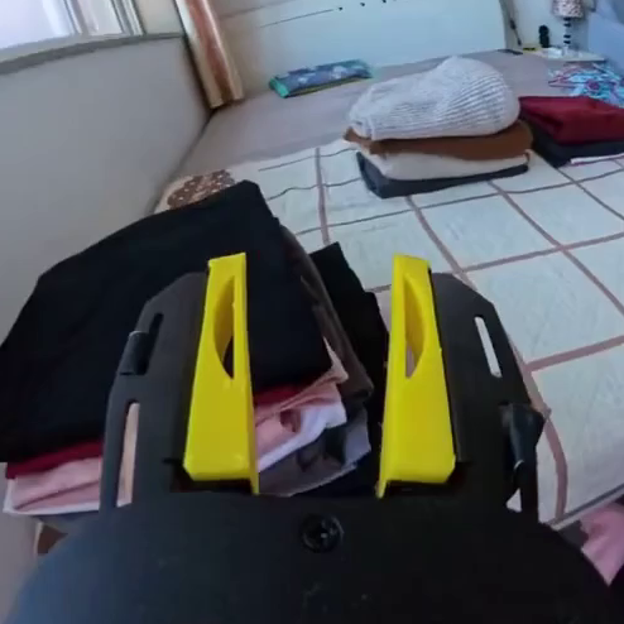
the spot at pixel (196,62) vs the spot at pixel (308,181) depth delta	0.820 m
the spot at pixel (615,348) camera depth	0.412 m
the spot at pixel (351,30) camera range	1.995 m
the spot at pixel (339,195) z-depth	0.890 m
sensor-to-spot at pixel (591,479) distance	0.331 m
